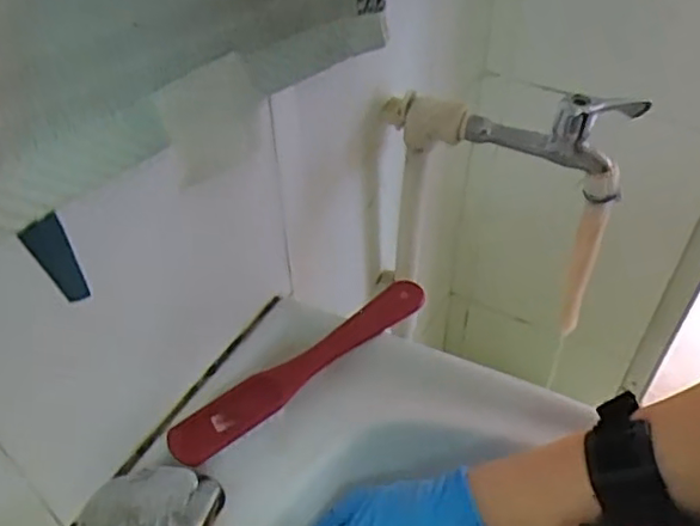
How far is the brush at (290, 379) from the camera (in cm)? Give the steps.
Edges: (171, 456), (420, 285)
True size across the view ~ 22.5 cm
Apparent size = sqrt((420 - 171)**2 + (456 - 285)**2) = 302 px
Focal length ~ 720 px
Distance from the camera = focal length * true size / apparent size = 720 * 22.5 / 302 = 53.6 cm
